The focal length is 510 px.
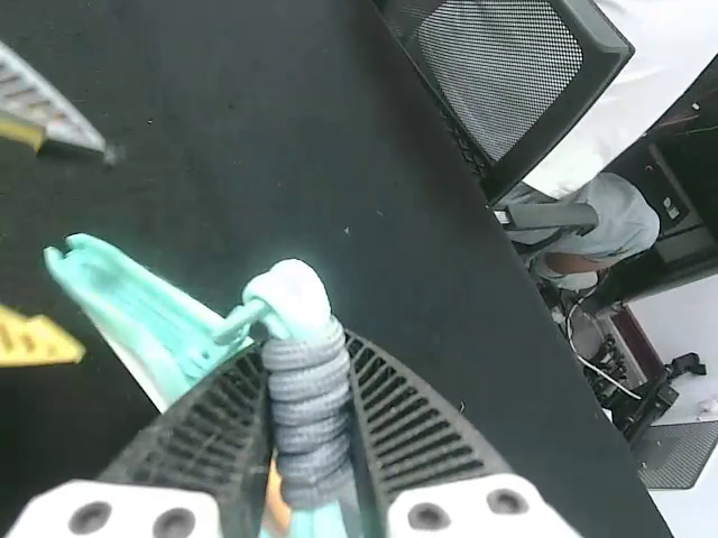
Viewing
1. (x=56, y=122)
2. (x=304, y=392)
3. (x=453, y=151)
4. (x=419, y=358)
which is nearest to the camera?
(x=304, y=392)

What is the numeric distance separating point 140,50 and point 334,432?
42.4cm

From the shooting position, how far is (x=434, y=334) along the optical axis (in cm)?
45.8

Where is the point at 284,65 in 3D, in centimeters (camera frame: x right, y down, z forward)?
(-6.7, -19.4, 50.2)

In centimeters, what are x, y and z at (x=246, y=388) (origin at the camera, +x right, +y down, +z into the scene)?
(-2.2, 2.6, 10.6)

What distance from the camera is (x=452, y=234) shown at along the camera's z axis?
0.519 metres

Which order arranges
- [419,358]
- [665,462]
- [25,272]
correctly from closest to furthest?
[25,272], [419,358], [665,462]

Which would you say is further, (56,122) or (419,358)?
(419,358)

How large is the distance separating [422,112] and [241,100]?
8.29 inches

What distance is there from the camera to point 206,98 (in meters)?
0.444

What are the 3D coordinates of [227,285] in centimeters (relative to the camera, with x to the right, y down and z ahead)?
(-9.5, 1.7, 38.6)

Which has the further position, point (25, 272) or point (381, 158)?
point (381, 158)

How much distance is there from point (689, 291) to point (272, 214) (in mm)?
1600

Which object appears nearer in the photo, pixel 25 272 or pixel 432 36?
pixel 25 272

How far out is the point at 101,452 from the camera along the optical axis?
308 millimetres

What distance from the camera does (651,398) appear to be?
1621 mm

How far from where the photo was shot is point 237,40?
48.6 centimetres

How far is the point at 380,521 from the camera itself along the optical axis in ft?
0.259

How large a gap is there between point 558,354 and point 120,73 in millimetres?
480

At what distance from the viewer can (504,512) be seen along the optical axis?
7.8 cm

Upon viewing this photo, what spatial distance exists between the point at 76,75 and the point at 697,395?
5.996 feet

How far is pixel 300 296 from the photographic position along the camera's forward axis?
0.113 m

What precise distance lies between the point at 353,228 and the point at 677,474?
1.434 meters
